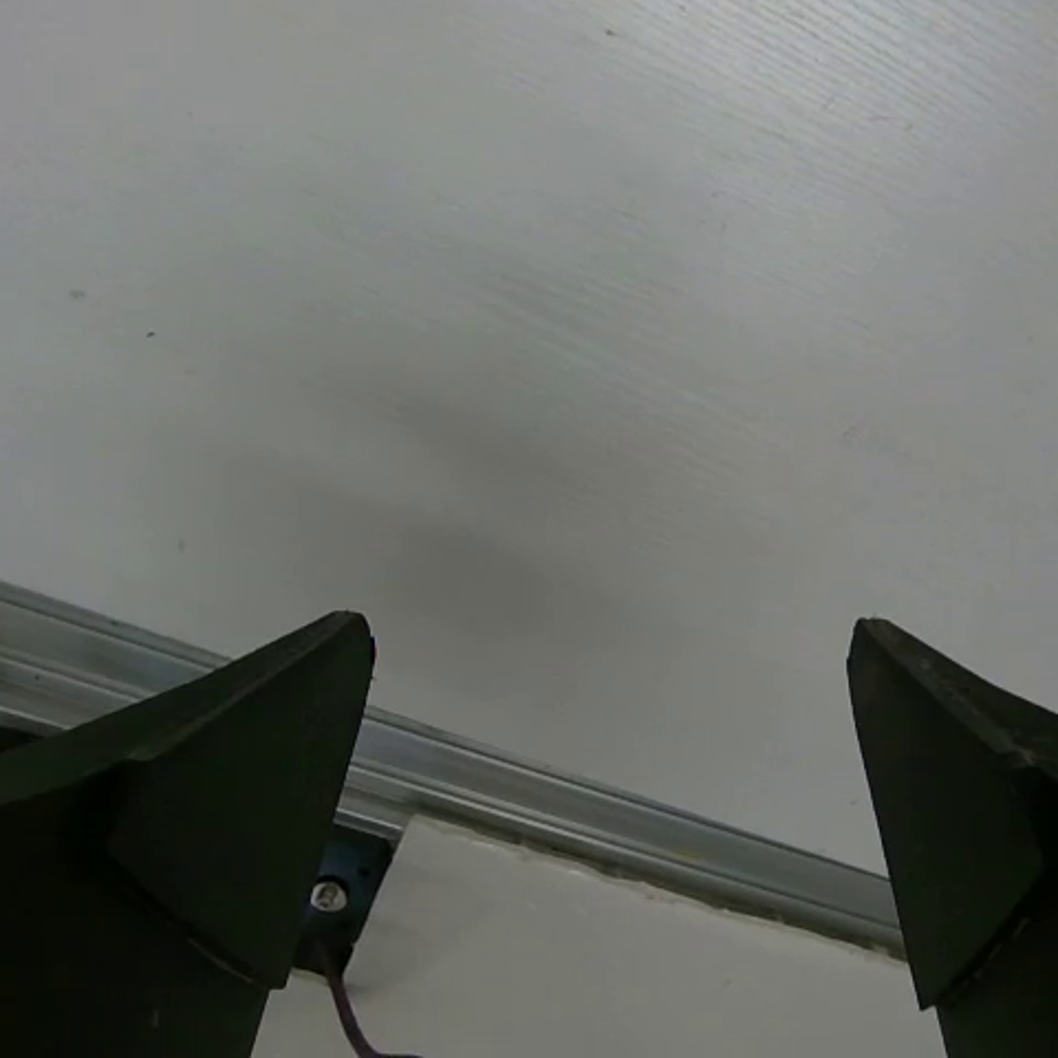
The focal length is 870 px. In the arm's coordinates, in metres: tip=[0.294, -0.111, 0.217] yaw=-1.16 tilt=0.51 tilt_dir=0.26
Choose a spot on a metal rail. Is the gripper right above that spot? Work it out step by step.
Metal rail: at (47, 662)
Going straight down, the gripper lands at: (584, 384)
Error right in the image ≈ -0.248 m
Error up in the image ≈ -0.126 m
Image right, in the arm's axes = (cos(yaw), sin(yaw)) = (cos(-1.16), sin(-1.16)) = (0.399, -0.917)
Image up, in the arm's axes = (-sin(yaw), cos(yaw)) = (0.917, 0.399)
Move = error right * image right + error up * image up = -0.248 * (0.399, -0.917) + (-0.126) * (0.917, 0.399) = (-0.214, 0.177) m
Goal = tip + move = (0.294, -0.111) + (-0.214, 0.177) = (0.080, 0.066) m
Length of the move = sqrt((-0.214)^2 + 0.177^2) = 0.278 m
Lined up (within 0.02 m)? 0.278 >= 0.02, so no
